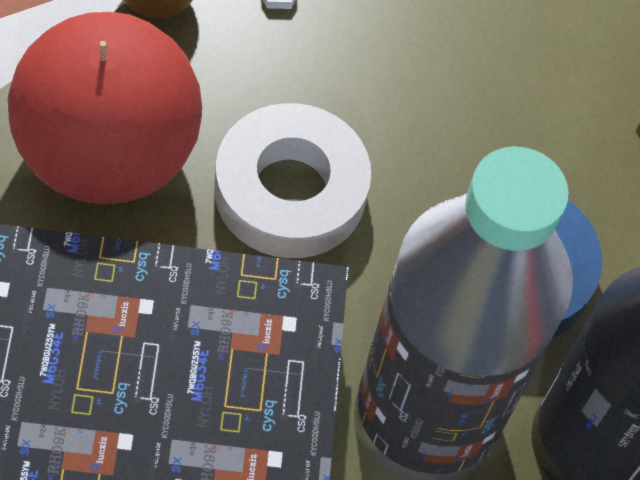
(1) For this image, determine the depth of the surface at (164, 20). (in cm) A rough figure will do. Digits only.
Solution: 74
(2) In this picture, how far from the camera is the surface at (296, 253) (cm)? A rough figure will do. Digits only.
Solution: 69
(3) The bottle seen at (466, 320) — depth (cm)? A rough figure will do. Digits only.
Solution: 53
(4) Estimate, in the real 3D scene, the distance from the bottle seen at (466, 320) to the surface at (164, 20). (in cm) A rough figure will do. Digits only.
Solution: 28
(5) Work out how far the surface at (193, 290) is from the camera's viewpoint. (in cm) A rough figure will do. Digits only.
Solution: 65
